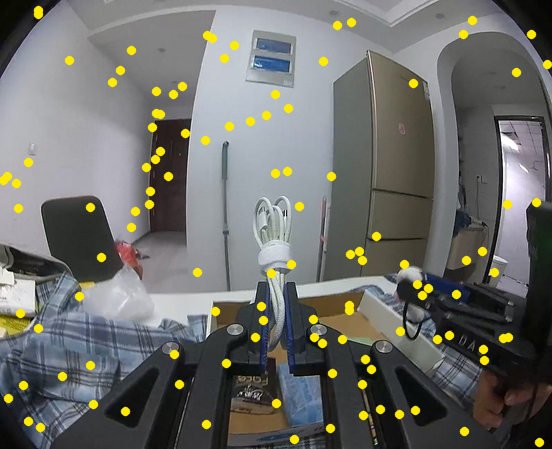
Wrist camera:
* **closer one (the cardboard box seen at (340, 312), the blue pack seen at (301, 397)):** the blue pack
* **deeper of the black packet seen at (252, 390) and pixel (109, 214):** pixel (109, 214)
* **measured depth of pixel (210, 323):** 215 mm
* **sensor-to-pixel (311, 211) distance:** 1408 mm
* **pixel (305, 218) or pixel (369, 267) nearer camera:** pixel (369, 267)
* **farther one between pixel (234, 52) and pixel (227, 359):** pixel (234, 52)
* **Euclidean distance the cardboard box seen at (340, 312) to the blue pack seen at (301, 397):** 187 mm
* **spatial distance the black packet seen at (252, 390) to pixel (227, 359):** 127 mm
